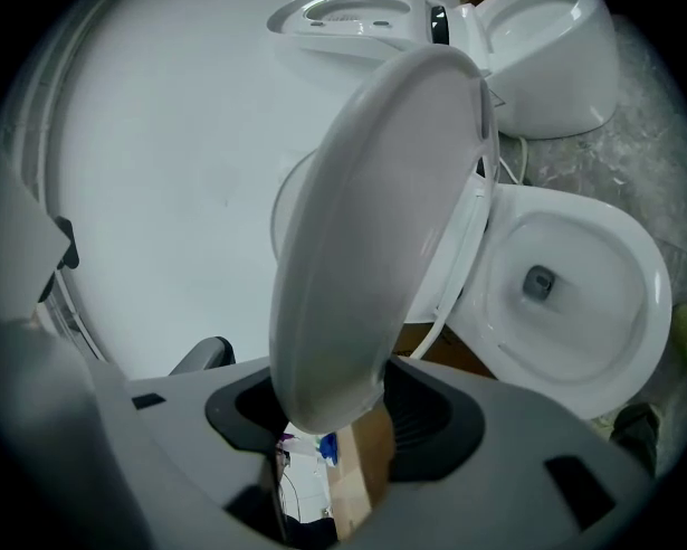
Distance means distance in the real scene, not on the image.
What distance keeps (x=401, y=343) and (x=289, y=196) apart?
552 mm

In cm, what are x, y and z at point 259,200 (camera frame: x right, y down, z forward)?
(-27.7, -24.4, 49.9)

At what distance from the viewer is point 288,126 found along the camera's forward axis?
42.0cm

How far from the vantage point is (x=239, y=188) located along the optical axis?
1.541 feet

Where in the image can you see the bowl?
[569,364]

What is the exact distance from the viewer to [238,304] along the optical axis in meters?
0.63

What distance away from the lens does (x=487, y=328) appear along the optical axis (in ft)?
0.93

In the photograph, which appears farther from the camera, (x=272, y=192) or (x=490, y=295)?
(x=272, y=192)

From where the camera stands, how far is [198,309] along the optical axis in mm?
606

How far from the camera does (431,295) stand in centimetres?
36.7

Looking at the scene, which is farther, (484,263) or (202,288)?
(202,288)

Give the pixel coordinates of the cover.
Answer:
(375, 212)

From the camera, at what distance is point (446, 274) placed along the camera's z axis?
34.8 cm

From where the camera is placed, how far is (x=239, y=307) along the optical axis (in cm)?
63.9

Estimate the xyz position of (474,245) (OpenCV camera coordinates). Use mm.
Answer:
(273, -62, 298)

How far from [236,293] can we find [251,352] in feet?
1.13

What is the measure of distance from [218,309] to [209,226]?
1.139 ft

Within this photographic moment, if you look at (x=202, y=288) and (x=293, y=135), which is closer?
(x=293, y=135)

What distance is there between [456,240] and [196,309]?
3.160ft
